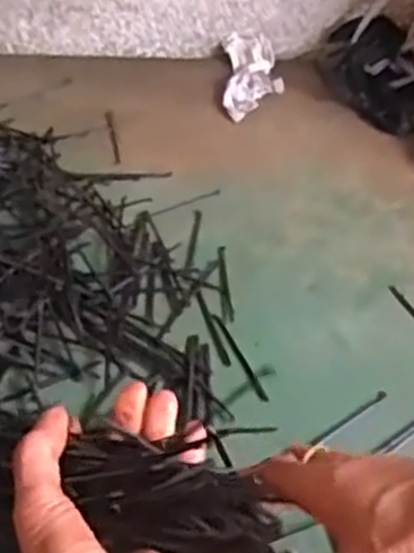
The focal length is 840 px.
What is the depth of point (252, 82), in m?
1.037
